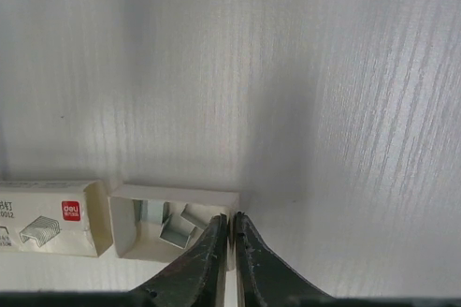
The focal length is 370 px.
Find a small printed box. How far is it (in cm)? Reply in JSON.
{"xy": [60, 216], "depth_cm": 15.5}
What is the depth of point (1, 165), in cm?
17.2
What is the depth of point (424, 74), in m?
0.12
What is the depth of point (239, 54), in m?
0.13
